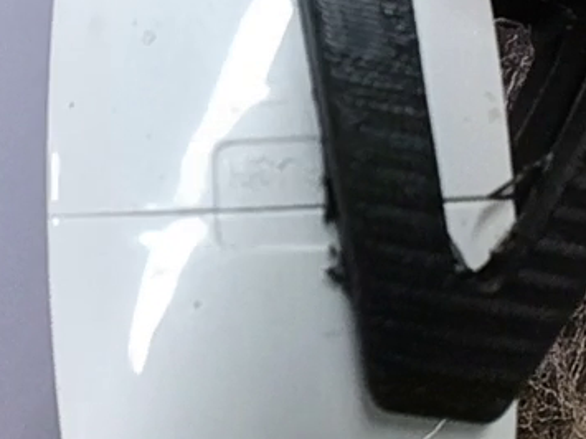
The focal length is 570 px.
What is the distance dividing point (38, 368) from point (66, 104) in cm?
61.6

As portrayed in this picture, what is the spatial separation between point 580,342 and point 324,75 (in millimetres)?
335

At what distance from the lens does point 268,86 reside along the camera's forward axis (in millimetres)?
57

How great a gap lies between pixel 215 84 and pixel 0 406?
2.073ft

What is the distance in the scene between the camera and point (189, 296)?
0.189 feet

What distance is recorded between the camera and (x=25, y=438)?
1.885 ft

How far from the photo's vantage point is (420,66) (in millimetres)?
48

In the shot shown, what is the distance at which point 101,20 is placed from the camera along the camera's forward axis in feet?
0.193

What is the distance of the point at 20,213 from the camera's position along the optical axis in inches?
22.19

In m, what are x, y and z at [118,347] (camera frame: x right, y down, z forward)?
(-0.019, 0.014, 0.058)

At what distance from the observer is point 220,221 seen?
0.058 meters

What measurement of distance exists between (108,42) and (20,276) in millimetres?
584

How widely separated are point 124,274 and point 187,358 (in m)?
0.011

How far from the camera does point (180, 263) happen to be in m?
0.058

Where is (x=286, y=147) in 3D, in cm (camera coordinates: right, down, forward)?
(-0.1, -0.7, 5.7)

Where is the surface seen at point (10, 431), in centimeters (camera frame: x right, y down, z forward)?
(-31.8, 24.8, 56.3)

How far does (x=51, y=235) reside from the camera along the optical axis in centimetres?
5.9
